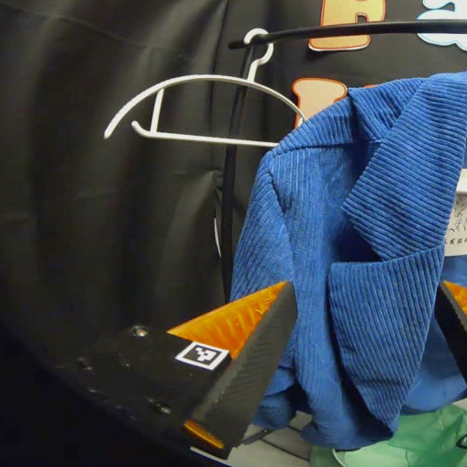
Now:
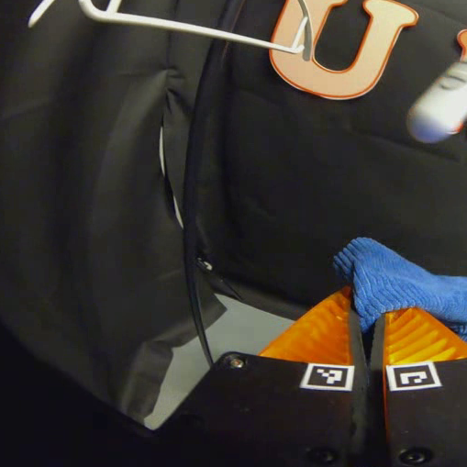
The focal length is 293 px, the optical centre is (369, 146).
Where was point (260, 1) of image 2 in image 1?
[278, 104]
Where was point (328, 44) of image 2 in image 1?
hidden
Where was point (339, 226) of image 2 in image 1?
hidden
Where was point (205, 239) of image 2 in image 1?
hidden
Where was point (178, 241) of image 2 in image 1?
hidden
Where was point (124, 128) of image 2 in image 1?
[181, 217]
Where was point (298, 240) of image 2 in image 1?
hidden
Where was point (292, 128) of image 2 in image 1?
hidden
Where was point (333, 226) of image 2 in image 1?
hidden
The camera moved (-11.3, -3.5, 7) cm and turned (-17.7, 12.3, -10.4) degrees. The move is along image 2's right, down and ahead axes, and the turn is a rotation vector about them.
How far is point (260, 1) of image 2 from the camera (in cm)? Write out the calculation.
In image 1: (278, 104)
Lens distortion: too large to triangulate
Depth ≈ 58.6 cm
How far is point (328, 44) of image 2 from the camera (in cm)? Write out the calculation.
In image 1: hidden, so can't triangulate
Depth ≈ 63.3 cm
